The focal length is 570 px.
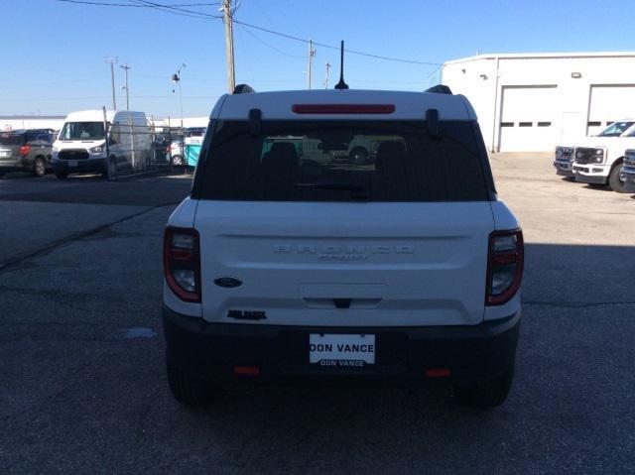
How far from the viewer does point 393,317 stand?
9.25 feet

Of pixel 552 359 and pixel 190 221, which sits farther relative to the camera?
pixel 552 359

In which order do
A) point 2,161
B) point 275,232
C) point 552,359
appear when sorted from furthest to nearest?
point 2,161 > point 552,359 > point 275,232

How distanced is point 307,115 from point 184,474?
1.95m

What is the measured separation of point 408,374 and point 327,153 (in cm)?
124

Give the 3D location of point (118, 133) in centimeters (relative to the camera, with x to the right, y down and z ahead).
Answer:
(-705, -369, 2025)

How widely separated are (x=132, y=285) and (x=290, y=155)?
4023 mm

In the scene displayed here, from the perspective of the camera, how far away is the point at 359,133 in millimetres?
3031

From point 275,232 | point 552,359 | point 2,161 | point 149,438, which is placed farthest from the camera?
point 2,161

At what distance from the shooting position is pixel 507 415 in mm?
3545

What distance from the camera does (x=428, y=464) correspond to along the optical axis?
301 cm

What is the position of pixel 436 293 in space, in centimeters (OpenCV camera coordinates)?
(58, 27, 279)

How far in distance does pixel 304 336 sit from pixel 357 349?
0.27m

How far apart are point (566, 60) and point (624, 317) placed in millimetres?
32593

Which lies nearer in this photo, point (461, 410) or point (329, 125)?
point (329, 125)

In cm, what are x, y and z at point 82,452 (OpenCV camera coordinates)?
(-127, 117, 310)

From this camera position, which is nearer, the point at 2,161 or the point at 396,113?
the point at 396,113

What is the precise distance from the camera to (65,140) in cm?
2053

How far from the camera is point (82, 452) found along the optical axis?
3102 mm

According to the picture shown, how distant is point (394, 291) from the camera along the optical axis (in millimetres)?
2777

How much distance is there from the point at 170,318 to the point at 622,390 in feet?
10.0

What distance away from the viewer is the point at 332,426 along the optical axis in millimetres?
3400

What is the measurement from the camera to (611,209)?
1325 cm
